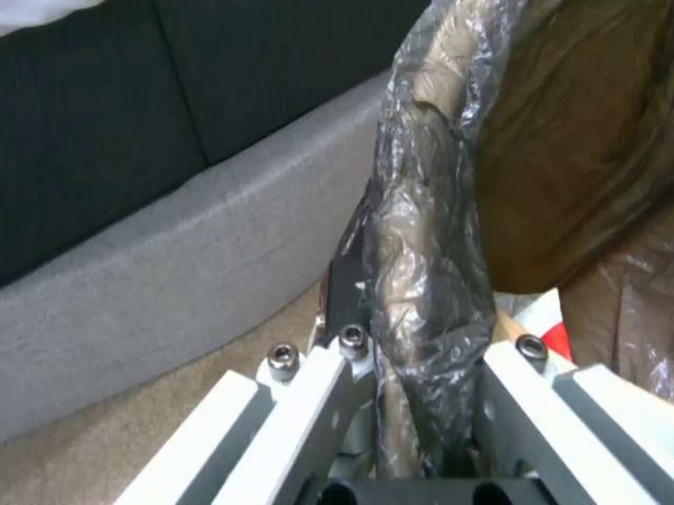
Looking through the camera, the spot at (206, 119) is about 32 centimetres away.
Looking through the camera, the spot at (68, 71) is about 24 centimetres away.
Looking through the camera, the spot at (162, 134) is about 30 centimetres away.
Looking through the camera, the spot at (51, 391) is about 38 centimetres away.
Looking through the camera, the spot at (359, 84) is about 39 centimetres away.
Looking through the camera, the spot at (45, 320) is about 31 centimetres away.
